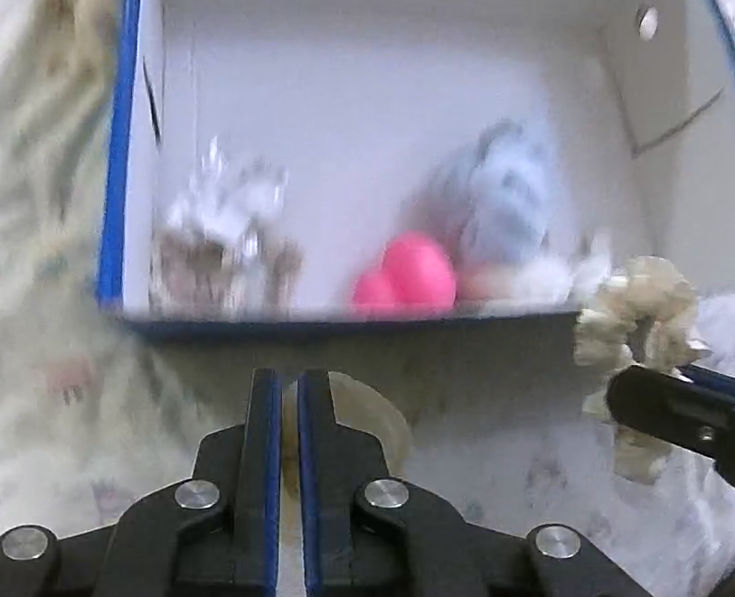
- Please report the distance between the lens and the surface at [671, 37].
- 312 mm
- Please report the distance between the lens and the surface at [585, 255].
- 338 mm
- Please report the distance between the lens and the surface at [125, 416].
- 238 mm
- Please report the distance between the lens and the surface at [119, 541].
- 65 mm
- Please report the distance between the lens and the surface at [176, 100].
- 293 mm
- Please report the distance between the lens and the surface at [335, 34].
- 324 mm
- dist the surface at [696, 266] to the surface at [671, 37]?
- 155 mm
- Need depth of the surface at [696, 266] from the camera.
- 322 mm
